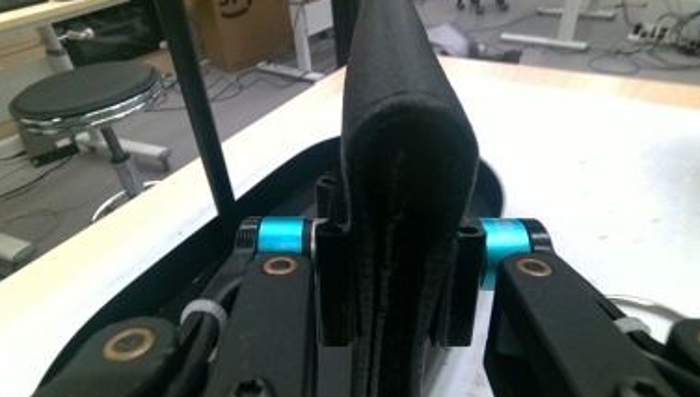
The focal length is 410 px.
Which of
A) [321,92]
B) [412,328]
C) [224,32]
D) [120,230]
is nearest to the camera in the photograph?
[412,328]

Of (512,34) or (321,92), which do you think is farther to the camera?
(512,34)

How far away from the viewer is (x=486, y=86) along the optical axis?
45.4 cm

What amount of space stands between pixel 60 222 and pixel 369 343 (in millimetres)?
1615

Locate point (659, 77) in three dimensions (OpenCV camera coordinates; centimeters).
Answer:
(151.2, -59.0, 196.4)

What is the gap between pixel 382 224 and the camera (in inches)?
2.70

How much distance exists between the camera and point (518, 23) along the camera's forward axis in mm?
2771

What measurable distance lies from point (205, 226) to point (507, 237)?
0.195 meters

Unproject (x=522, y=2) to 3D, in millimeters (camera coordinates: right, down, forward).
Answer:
(1296, -1472, 3037)

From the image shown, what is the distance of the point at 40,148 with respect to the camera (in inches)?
67.11

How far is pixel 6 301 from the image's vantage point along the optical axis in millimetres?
260

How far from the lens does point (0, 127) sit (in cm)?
183.5

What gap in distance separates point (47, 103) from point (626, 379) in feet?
3.458

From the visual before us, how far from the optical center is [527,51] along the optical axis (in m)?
2.394

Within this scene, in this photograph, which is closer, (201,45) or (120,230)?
(120,230)

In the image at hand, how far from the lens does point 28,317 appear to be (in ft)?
0.796

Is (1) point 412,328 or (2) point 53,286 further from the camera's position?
(2) point 53,286

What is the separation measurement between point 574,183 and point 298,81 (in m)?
2.054

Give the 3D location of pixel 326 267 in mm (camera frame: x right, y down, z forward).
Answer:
(-5, 15, 86)

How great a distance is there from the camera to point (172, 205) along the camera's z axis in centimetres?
33.5

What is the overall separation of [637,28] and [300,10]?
1996 mm

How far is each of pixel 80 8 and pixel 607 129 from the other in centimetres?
145.0

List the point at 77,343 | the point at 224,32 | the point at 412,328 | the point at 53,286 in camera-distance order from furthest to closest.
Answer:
1. the point at 224,32
2. the point at 53,286
3. the point at 77,343
4. the point at 412,328
